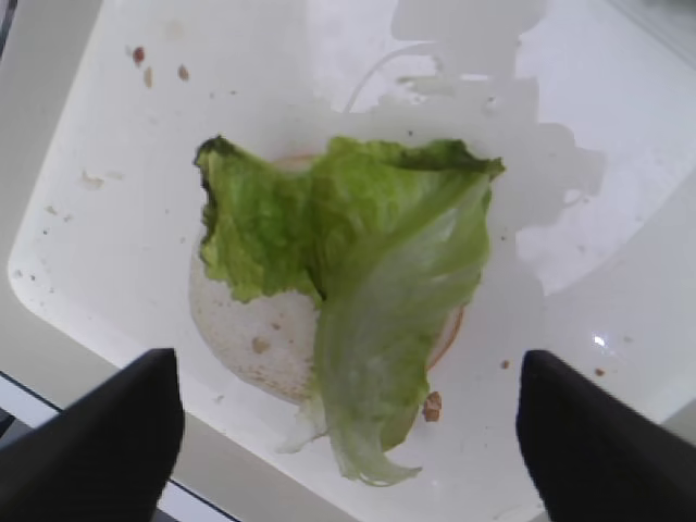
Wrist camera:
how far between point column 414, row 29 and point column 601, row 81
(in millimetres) ~54 millimetres.
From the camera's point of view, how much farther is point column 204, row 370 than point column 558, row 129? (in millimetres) ~62 millimetres.
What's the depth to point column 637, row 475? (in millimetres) ~74 millimetres.
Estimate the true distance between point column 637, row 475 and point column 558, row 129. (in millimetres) ~106 millimetres.
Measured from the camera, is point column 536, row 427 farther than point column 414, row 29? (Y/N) N.
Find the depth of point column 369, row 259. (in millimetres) ~147 millimetres.
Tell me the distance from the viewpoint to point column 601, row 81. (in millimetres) ~148 millimetres.
